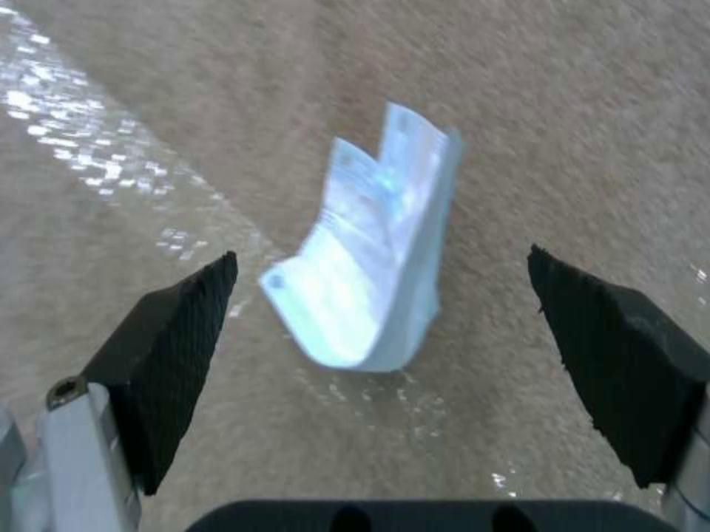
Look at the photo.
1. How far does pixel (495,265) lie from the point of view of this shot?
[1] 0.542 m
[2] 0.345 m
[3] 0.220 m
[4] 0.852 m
[3] 0.220 m
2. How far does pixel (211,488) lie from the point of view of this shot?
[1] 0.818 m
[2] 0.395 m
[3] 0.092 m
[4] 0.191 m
[4] 0.191 m
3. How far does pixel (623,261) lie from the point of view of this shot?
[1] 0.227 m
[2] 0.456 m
[1] 0.227 m
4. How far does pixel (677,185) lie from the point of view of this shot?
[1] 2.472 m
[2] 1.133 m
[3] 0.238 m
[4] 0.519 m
[3] 0.238 m
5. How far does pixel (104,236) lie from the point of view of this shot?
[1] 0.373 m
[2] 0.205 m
[2] 0.205 m
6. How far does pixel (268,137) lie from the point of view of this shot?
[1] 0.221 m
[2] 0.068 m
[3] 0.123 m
[1] 0.221 m
